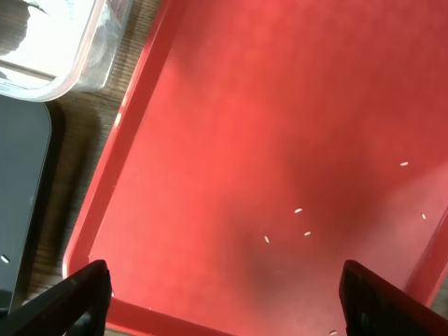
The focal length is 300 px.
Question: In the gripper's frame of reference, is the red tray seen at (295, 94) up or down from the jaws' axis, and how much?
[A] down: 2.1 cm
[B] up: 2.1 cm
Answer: [B] up: 2.1 cm

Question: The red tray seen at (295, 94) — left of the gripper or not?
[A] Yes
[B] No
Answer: [B] No

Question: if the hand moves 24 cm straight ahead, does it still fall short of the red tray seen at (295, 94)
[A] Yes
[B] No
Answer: [B] No

